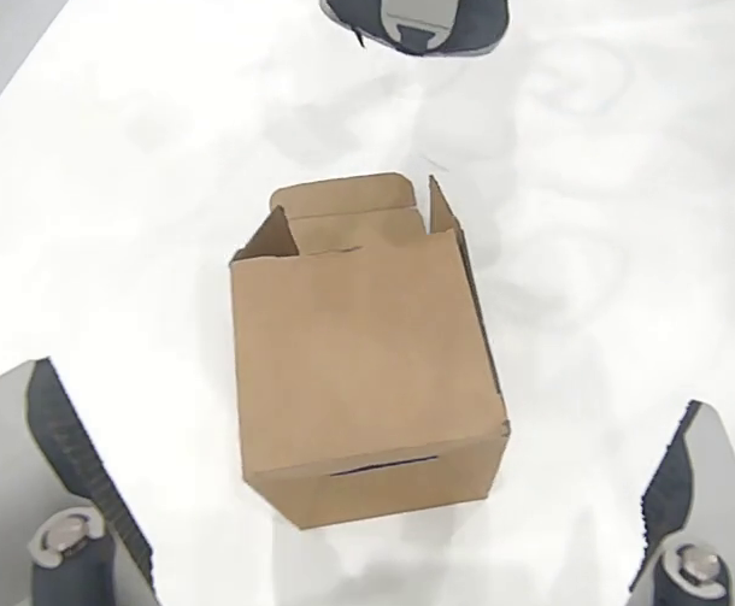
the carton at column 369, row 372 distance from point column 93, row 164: 265 millimetres
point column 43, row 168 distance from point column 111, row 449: 196 millimetres
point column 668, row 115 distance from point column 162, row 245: 303 millimetres
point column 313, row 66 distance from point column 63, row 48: 182 millimetres
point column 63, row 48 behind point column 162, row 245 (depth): 103 millimetres
